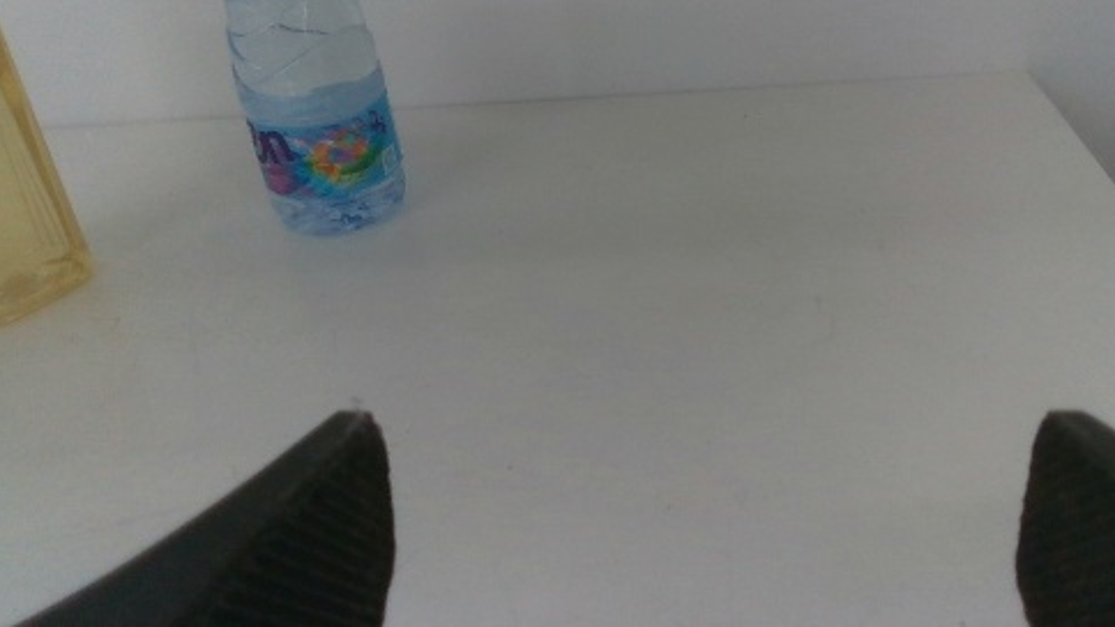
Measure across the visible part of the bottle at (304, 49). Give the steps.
Real size ≈ 6.3 cm
Opposite edges: (233, 70), (366, 32)
Apparent size = √((366 - 233)² + (70 - 32)²) = 138 px
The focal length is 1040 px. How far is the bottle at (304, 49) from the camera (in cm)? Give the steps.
Distance = focal length × real size / apparent size = 1040 × 6.3 / 138 = 47.5 cm
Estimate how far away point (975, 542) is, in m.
0.32
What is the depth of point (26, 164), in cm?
46.1
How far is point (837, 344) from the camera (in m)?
0.42
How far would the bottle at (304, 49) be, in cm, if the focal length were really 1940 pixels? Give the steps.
Distance = focal length × real size / apparent size = 1940 × 6.3 / 138 = 88.6 cm
